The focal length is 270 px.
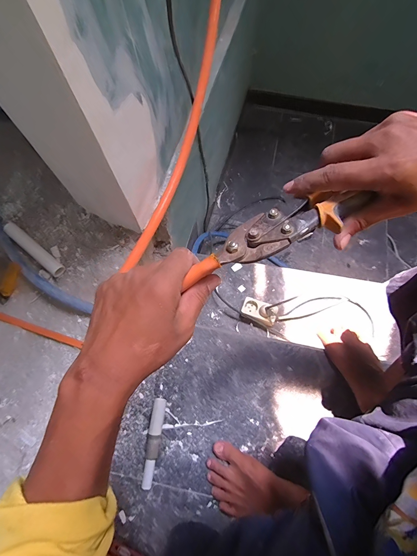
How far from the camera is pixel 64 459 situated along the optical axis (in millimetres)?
185

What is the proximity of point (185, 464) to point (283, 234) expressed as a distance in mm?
532

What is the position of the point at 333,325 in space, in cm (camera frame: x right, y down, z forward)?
(39.5, 14.9, 85.2)

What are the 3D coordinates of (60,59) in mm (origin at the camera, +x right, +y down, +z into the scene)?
(-139, -205, 252)

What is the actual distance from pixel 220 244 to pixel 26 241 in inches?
29.36

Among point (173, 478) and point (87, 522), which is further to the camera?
point (173, 478)

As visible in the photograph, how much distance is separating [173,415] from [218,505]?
183 millimetres

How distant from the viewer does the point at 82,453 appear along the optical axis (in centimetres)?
18.5

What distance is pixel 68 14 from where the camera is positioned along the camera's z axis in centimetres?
25.2

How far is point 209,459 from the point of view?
0.55 metres

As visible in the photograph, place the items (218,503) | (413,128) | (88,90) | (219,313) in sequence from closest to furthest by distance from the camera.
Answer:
(413,128) < (88,90) < (218,503) < (219,313)

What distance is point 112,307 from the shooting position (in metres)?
0.23

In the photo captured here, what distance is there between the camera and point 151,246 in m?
0.67

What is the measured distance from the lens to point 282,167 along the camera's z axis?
128.6 cm

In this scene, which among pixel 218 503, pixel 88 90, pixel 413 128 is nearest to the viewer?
pixel 413 128

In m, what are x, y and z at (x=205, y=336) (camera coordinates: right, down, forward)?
(-0.007, 0.138, 0.643)

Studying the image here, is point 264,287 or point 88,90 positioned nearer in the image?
point 88,90

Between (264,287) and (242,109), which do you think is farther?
(242,109)

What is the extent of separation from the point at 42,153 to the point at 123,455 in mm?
576

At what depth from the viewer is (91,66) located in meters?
0.29

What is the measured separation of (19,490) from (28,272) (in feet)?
1.34

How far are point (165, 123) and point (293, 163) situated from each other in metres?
0.93

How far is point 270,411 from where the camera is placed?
58.6cm
